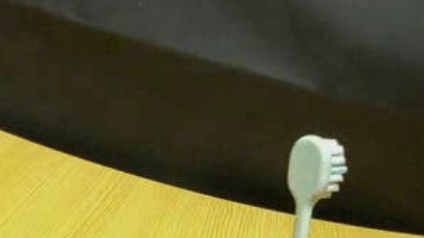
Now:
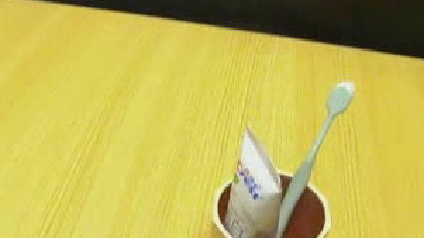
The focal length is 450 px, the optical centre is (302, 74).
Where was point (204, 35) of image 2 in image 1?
[173, 202]
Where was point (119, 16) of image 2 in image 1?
[69, 161]
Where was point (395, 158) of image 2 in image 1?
out of view
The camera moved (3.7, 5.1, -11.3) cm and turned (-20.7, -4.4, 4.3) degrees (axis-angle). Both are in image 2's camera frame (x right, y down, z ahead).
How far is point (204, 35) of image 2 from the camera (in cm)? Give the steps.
In image 1: (173, 202)
Lens distortion: too large to triangulate
Depth by eye ≈ 58.2 cm
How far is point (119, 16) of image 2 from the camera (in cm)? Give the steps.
In image 1: (69, 161)
Lens distortion: too large to triangulate
Depth by eye ≈ 58.5 cm
